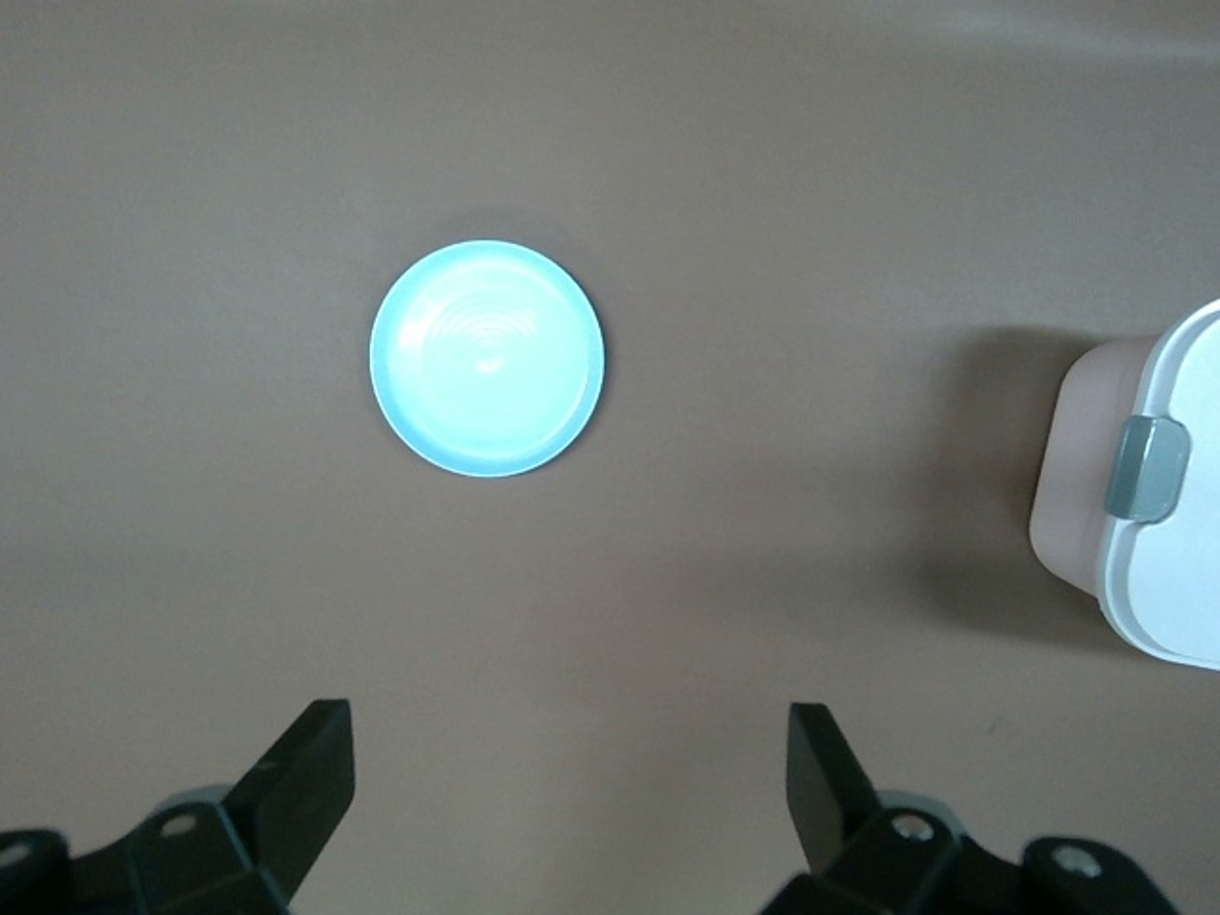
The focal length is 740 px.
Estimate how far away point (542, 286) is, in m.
0.584
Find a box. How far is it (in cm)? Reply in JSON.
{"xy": [1163, 500], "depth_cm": 45.4}
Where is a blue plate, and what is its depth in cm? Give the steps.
Location: (488, 355)
Edge pixels: (403, 275), (571, 443)
Span in pixels = sqrt((571 - 403)**2 + (443 - 275)**2) = 238 px
Actual span ~ 18.6 cm
Depth = focal length * actual span / span in pixels = 740 * 18.6 / 238 = 57.8 cm
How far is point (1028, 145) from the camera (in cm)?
58.1
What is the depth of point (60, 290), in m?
0.593
